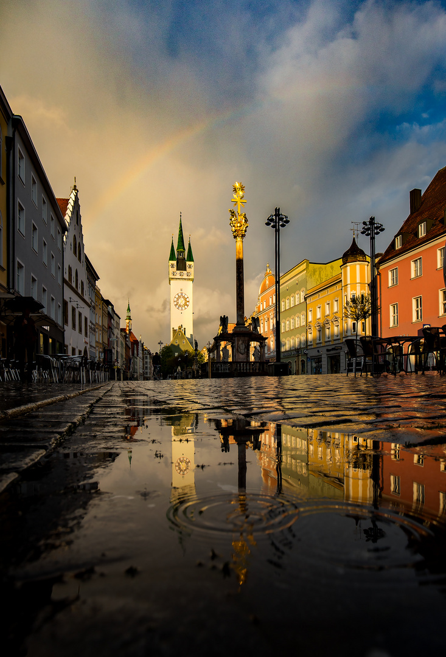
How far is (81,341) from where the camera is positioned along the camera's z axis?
34156mm

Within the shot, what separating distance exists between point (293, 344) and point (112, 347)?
23.5 metres

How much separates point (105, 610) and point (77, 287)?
34728 millimetres

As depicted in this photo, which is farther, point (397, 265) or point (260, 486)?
point (397, 265)

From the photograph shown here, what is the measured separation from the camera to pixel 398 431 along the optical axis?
2.41 m

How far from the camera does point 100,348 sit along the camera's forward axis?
1845 inches

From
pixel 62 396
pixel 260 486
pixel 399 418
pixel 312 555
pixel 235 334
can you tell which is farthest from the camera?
pixel 235 334

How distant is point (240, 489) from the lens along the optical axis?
48.3 inches

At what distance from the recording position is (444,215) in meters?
27.3

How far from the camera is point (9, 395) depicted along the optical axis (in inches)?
206

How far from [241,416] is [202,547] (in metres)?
2.76

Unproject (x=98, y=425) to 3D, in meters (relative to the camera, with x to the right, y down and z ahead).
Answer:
(-0.84, 0.65, 2.95)

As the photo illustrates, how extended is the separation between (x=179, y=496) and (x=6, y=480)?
509 mm

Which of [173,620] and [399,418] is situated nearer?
[173,620]

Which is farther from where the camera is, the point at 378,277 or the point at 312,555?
the point at 378,277

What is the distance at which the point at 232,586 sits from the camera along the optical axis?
64 centimetres

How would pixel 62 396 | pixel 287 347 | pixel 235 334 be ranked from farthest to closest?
pixel 287 347, pixel 235 334, pixel 62 396

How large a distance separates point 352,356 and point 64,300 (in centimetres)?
1995

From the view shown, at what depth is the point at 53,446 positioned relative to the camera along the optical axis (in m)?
1.95

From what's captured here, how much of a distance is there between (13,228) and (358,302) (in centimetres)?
2518

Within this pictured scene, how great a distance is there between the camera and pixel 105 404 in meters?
4.99

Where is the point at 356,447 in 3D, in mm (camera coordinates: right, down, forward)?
(607, 539, 1982)

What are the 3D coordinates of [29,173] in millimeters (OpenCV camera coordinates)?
(-8641, -6943, 19531)
